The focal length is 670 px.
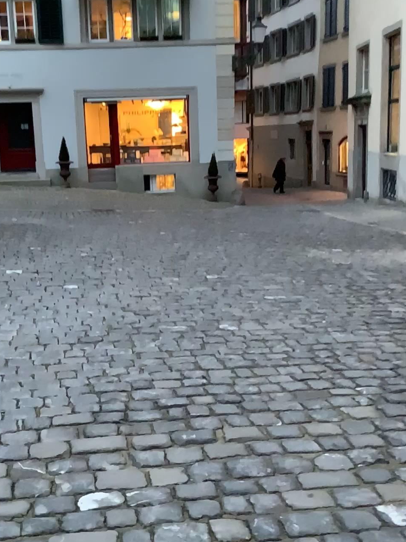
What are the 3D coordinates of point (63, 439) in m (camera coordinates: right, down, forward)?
(-0.59, 0.71, 2.84)

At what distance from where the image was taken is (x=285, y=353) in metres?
4.03

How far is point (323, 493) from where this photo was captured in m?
2.46

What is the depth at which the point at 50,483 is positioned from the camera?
2.48 metres

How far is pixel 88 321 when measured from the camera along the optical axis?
15.0 feet

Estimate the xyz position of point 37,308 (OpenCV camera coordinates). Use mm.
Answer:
(-1201, 277, 4865)

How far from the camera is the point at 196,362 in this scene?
3.82 metres

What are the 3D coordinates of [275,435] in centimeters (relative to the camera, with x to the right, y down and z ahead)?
(31, 70, 292)

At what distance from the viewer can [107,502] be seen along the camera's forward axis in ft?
7.76

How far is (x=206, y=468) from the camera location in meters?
2.62

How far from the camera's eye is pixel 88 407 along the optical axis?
3170mm

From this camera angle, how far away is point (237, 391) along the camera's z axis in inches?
135
